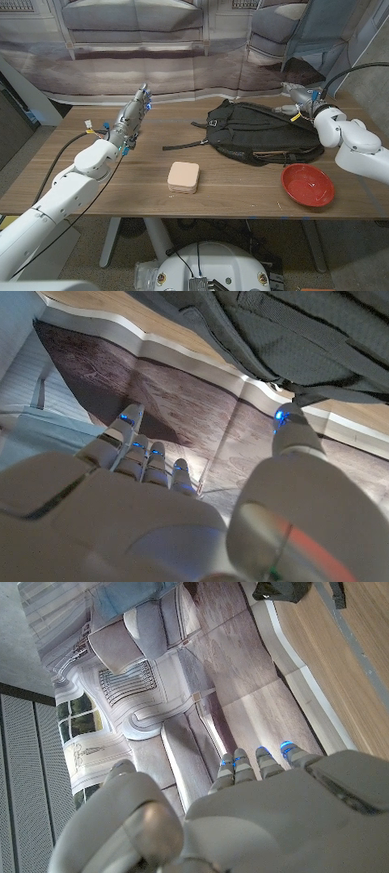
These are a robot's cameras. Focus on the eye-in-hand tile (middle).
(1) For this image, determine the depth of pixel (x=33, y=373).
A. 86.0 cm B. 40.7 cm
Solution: B. 40.7 cm
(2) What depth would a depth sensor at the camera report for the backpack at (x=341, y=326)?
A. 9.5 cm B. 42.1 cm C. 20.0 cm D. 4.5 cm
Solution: C. 20.0 cm
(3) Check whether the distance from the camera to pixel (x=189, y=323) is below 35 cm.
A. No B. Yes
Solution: B. Yes
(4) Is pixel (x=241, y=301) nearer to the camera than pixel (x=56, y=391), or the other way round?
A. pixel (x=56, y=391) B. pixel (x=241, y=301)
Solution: B. pixel (x=241, y=301)
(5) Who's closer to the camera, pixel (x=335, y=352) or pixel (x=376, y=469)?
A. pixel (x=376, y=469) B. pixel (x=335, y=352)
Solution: B. pixel (x=335, y=352)
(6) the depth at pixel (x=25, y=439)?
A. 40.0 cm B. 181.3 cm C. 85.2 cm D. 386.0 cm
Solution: A. 40.0 cm
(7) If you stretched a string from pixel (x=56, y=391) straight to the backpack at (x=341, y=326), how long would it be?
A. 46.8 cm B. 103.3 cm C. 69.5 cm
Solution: A. 46.8 cm
